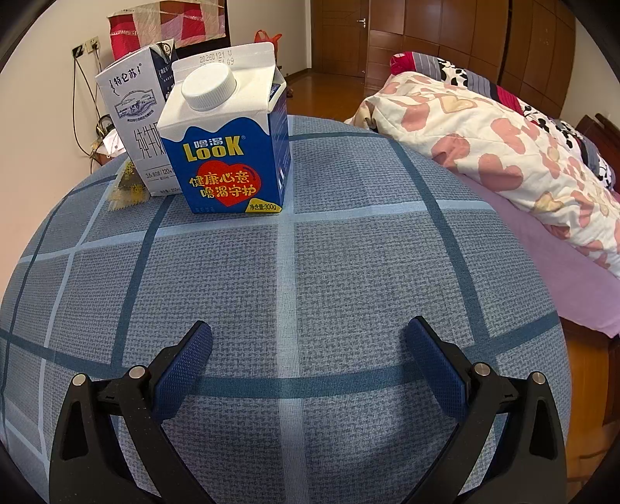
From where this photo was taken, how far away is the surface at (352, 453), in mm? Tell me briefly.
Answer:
The camera sees the surface at (352, 453) at a depth of 76 mm.
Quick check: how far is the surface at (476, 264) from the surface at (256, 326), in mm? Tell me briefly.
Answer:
Going straight from the surface at (476, 264) to the surface at (256, 326) covers 136 mm.
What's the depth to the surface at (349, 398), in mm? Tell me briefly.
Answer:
The estimated depth of the surface at (349, 398) from the camera is 92 mm.
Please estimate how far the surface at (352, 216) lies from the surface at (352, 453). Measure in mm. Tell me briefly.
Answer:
A string stretched from the surface at (352, 216) to the surface at (352, 453) would measure 136 mm.
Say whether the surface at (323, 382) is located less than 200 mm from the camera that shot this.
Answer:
yep
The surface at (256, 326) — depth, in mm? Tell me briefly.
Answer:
The z-distance from the camera to the surface at (256, 326) is 115 mm.
